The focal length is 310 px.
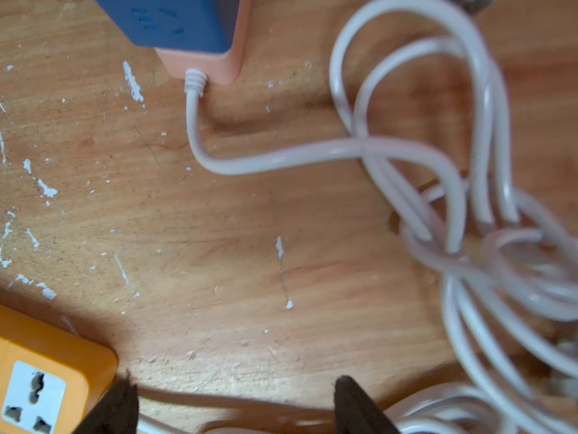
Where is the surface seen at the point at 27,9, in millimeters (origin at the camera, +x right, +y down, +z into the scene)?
(-180, -135, 186)

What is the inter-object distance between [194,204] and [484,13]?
0.20m

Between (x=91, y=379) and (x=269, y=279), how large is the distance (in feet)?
0.38

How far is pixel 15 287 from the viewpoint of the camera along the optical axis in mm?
180

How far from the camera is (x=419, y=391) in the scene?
0.19 metres

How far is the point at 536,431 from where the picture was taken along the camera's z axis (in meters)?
0.17

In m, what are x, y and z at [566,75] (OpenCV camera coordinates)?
(0.154, -0.074, 0.207)

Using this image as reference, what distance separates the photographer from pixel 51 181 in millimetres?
184

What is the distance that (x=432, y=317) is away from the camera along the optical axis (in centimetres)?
19.8

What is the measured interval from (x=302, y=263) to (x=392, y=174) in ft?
0.22

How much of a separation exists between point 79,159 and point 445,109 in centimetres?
23.1

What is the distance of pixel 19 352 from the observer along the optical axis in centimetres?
15.1

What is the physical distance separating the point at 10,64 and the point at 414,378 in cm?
32.4

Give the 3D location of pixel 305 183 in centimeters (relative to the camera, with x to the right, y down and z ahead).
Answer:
(0.8, -1.9, 19.6)

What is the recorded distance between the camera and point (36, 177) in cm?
18.3

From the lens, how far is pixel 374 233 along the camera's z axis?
7.78 inches

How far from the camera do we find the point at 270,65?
0.20m

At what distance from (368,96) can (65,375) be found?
225 millimetres
